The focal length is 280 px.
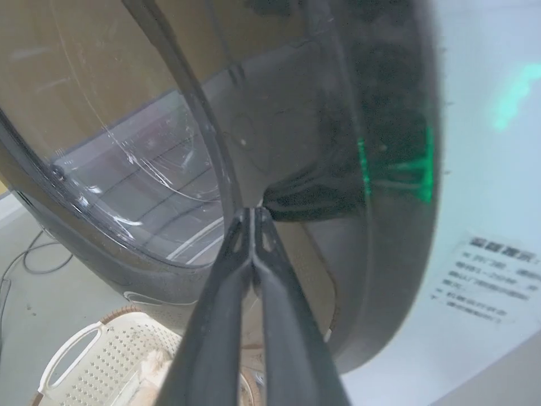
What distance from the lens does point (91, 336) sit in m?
0.43

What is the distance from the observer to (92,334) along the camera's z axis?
43.8cm

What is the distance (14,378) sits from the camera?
486 millimetres

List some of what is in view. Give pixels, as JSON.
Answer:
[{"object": "big white front-loading washing machine", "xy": [508, 141]}]

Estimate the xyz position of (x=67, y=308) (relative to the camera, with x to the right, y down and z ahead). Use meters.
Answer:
(-0.474, 0.248, 0.595)

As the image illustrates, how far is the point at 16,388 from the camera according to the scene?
474 mm

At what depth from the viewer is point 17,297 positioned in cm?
61.5

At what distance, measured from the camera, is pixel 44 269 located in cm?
67.5

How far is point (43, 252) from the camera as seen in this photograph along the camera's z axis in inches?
28.22

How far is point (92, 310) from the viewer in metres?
0.59
